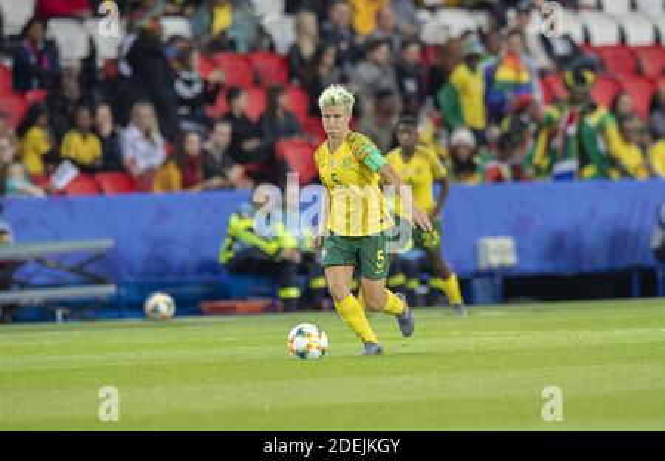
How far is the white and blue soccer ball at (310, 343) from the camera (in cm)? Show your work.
Edges: (286, 342), (328, 342)
Actual size ~ 34.2 cm
Size in the image = 328 - 286 = 42 px
Focal length ~ 1810 px
Depth = focal length * actual size / size in the image = 1810 * 34.2 / 42 = 1473.9 cm
